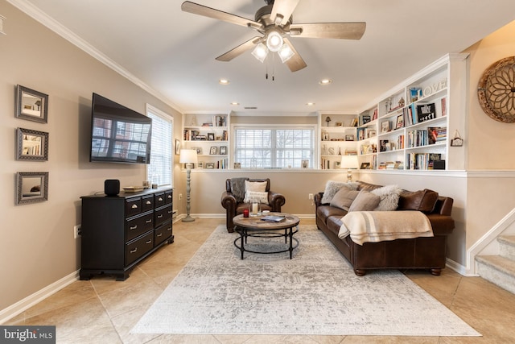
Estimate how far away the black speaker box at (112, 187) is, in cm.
253.5
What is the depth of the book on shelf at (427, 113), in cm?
322.1
